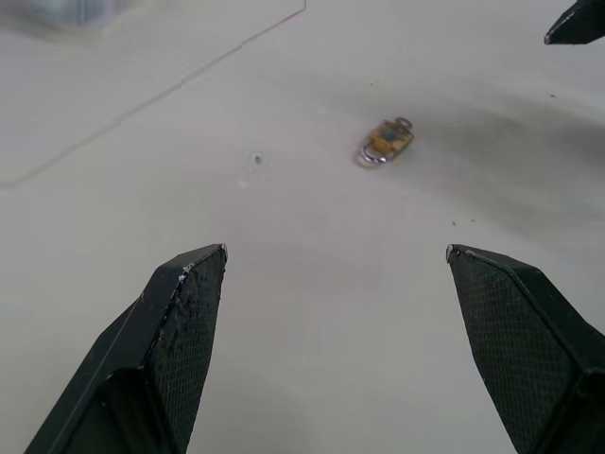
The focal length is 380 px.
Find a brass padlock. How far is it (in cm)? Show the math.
Position in the image: (391, 137)
Endpoints: (373, 130), (398, 155)
Apparent size = √((398 - 373)² + (155 - 130)²) = 35 px
True size ≈ 2.4 cm
Depth = focal length × true size / apparent size = 380 × 2.4 / 35 = 26.1 cm
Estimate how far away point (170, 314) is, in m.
0.065
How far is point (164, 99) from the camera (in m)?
0.251
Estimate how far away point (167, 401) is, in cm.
6.3
